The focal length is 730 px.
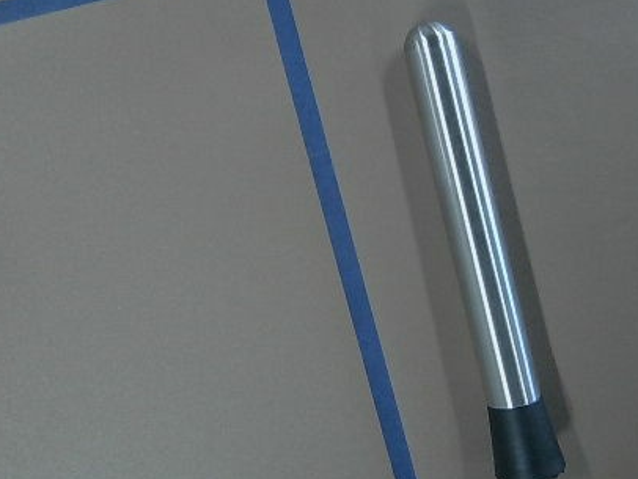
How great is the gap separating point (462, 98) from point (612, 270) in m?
0.110

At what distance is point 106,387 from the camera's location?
0.342 metres

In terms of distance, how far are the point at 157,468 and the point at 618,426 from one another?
0.217m

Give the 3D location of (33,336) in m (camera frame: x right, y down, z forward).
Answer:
(-0.126, 0.043, 0.340)

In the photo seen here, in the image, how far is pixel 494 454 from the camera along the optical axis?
33.1 centimetres

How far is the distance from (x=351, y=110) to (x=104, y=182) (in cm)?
11.4

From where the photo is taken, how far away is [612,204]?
0.333 m

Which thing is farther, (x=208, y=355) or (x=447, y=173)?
(x=208, y=355)

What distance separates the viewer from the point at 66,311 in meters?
0.339

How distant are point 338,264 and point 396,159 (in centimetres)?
5.5

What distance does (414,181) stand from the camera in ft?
1.090

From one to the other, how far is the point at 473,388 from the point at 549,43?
0.165 meters

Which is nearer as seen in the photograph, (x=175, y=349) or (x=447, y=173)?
(x=447, y=173)

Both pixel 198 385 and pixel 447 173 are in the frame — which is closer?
pixel 447 173

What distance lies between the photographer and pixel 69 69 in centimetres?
32.8

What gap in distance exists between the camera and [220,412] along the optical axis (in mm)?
343

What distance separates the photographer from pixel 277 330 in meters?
0.339

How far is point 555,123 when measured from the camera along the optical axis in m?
0.329

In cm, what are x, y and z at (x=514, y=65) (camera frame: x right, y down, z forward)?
(9.0, -8.0, 32.7)

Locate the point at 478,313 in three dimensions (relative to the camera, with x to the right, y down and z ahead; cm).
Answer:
(7.1, 3.3, 32.2)
